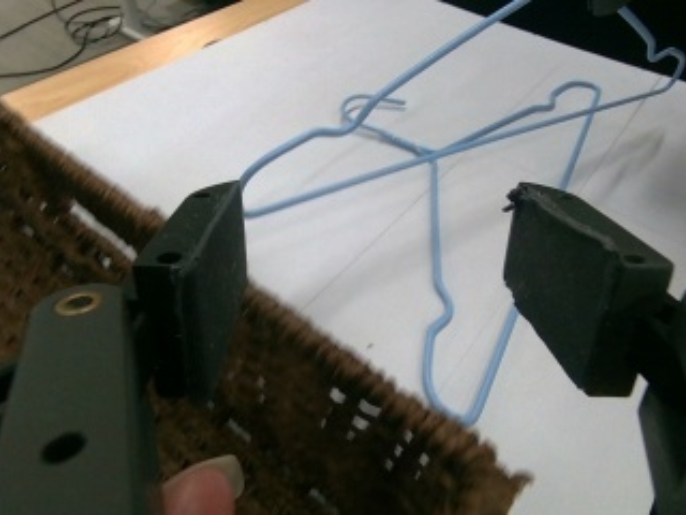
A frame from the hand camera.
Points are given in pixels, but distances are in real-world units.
<question>How far is point [438, 198] from point [80, 320]?</question>
<answer>307 mm</answer>
<question>Say which is more distant from the camera: point [80, 320] or point [371, 363].</question>
<answer>point [371, 363]</answer>
<question>What is the distance between the camera and point [483, 224]?</question>
<answer>337 mm</answer>
<question>If I'm looking through this camera, how far away is point [438, 198]?</question>
<answer>352 mm</answer>
<question>Range to point [322, 37]?</question>
<answer>513 mm</answer>
